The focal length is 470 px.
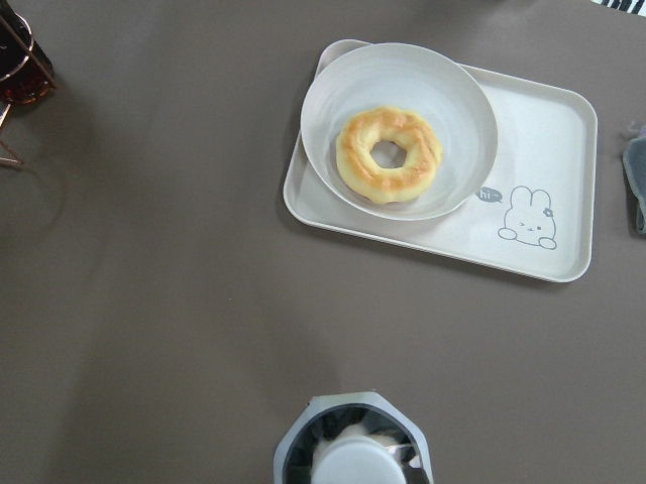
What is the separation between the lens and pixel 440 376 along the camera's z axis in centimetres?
42.1

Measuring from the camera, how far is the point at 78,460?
380 mm

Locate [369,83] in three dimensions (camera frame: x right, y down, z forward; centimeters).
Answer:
(5.0, -17.4, 50.4)

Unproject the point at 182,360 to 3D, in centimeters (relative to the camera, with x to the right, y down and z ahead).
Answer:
(-12.3, 10.1, 41.0)

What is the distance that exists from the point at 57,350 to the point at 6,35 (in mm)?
286

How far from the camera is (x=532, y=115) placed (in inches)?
20.16

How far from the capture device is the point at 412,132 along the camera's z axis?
1.510 ft

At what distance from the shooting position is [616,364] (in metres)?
0.44

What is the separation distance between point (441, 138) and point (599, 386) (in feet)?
0.92

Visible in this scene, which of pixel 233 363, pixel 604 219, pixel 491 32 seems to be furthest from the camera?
pixel 491 32

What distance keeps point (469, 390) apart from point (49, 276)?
392mm

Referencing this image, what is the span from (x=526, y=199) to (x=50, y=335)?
0.47 meters

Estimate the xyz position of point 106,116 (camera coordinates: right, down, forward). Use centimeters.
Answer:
(-22.1, -13.1, 47.8)

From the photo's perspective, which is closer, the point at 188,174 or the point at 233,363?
the point at 233,363

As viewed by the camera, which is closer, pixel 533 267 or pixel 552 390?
pixel 552 390

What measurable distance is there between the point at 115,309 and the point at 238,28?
328mm

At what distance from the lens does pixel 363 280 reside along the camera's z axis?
44.3 centimetres

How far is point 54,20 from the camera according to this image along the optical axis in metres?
0.51

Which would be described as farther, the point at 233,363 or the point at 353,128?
the point at 353,128

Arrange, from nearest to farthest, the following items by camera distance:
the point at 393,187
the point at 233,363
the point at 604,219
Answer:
the point at 233,363
the point at 393,187
the point at 604,219

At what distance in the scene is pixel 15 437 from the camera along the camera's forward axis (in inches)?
15.04

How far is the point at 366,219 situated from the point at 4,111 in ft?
1.25

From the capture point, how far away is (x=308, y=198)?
0.46 m
